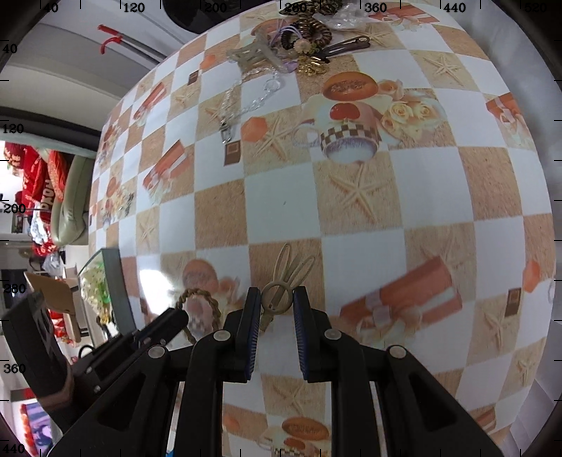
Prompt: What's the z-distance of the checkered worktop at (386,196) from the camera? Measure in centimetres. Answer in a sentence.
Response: Its depth is about 14.9 cm.

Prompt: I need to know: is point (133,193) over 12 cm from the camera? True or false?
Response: True

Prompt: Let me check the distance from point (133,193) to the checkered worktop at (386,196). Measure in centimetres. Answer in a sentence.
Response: I'd say 34.2 cm.

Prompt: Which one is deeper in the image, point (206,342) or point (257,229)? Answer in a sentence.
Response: Point (257,229) lies farther out.

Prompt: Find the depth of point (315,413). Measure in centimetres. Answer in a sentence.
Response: That's 16.3 cm.

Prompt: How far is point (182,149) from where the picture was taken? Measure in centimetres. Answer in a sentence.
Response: I'd estimate 23.8 cm.

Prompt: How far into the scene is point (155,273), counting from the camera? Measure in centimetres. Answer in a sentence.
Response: It's roughly 25.3 cm from the lens.

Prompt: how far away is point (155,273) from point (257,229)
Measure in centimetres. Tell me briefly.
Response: approx 16.5 cm

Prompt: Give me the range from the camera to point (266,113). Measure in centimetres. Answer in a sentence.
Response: The camera is 19.1 cm from point (266,113).

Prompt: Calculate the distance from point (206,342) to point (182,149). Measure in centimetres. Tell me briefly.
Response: Around 24.5 cm.

